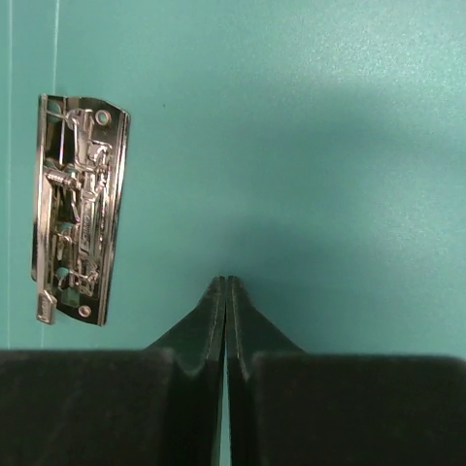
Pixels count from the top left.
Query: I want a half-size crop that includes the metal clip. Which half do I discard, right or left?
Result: right
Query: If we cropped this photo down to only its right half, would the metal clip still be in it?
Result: no
